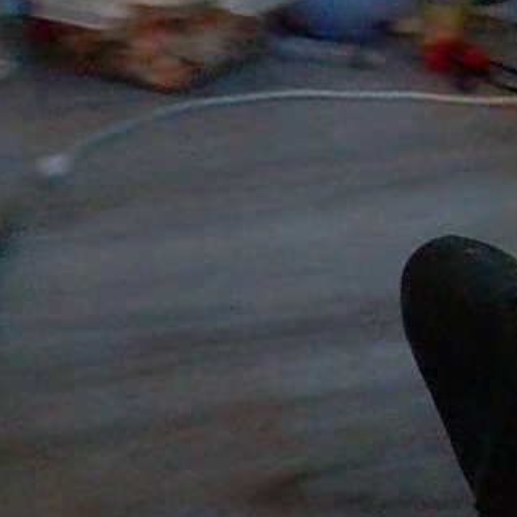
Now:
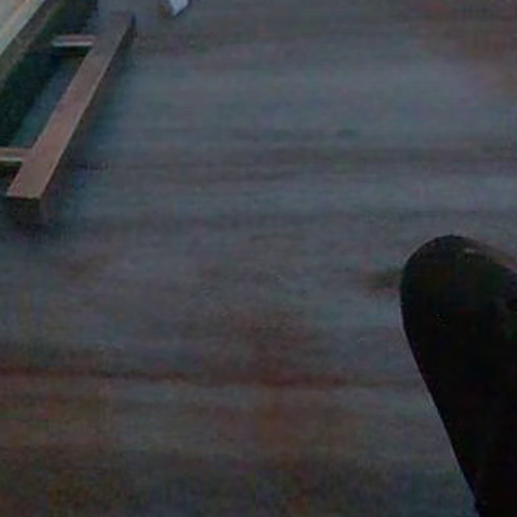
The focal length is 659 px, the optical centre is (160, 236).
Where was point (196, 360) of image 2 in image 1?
out of view
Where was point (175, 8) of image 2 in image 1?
[51, 176]
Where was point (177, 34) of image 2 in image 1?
[54, 205]
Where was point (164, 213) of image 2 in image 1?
[44, 432]
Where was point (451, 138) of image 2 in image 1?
[333, 302]
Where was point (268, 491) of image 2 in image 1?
out of view
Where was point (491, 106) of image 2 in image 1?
[369, 259]
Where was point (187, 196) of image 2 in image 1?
[69, 407]
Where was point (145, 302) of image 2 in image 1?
out of view
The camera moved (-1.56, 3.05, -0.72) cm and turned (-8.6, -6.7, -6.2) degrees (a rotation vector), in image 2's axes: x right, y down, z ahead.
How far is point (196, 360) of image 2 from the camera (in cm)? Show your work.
In image 1: out of view, so can't triangulate
Depth by eye ≈ 15.3 cm
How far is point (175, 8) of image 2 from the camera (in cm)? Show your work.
In image 1: (51, 176)
Lens distortion: small
Corrected for the turn = (51, 176) rotated by (8.6, 6.7, 6.2) degrees = (140, 68)
Shift in y = 68 - 8 = 60 px
Pixels from centre = 68 - 236 = -168 px
Depth = (focal length · move down - pixels from centre · move ahead) / shift = (659 · 3.05 - (-168) · (-0.72)) / 60 = (2009.95 - 120.96) / 60 = 1888.99 / 60 = 31.5 cm
